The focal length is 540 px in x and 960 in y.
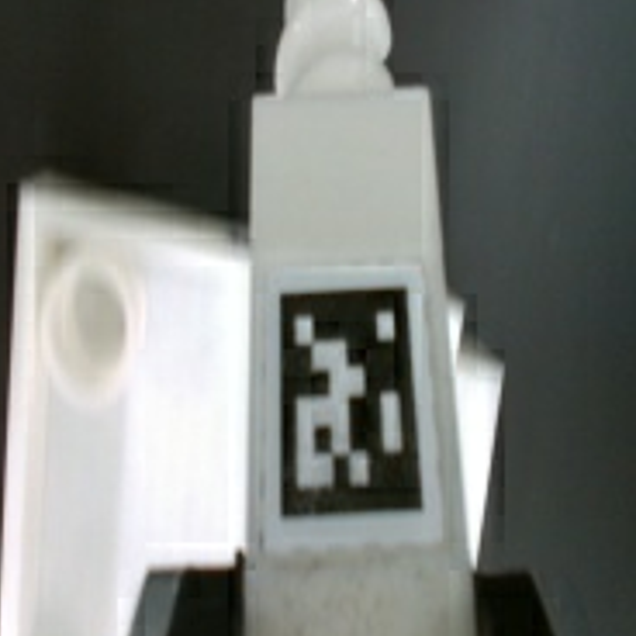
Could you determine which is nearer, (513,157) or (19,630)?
(19,630)

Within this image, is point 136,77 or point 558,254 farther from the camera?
point 558,254

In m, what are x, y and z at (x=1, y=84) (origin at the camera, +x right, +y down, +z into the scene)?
(-0.122, -0.051, 0.211)

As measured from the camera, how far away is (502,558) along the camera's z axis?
0.268 metres

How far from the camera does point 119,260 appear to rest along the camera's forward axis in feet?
0.718

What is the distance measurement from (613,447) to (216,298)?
198 millimetres

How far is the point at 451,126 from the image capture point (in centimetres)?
24.0

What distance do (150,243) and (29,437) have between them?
64mm

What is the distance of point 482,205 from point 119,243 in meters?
0.156

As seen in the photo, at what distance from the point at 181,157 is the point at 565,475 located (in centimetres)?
19.9

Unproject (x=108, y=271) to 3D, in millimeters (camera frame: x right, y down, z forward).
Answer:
(-84, -11, 219)

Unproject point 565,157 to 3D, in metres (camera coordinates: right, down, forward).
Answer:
(0.113, -0.041, 0.251)

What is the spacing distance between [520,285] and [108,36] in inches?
7.38

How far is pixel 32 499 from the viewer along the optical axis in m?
0.220

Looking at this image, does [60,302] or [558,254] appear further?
[558,254]

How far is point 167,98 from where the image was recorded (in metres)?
0.219

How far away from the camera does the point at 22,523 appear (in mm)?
218

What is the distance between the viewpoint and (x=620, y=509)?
27.6 cm

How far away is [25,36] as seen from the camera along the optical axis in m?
0.210

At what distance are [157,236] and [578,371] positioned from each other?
198mm

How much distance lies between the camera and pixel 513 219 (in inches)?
9.83
